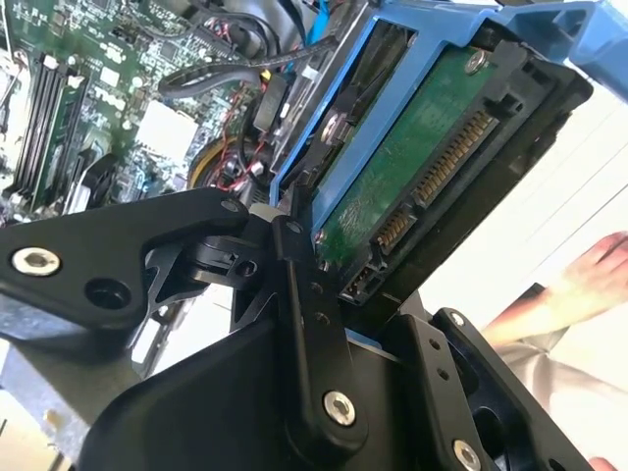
I'm trying to tell which is farther from the camera, the surface at 23,128 or the surface at 152,200.
I think the surface at 23,128.
how far apart the surface at 572,172 and the surface at 152,200
I get 42.2 centimeters.
How far does the surface at 572,172 lie from the point of view of this shot?
That's 38.6 centimeters.
Give the depth of the surface at 483,266 relative to the camera.
The surface at 483,266 sits about 45.1 centimeters away.
the depth at the surface at 135,193?
Close to 39.3 centimeters.
Tell me how far it is between the surface at 135,193 and the surface at 39,54.
They're about 14.1 centimeters apart.
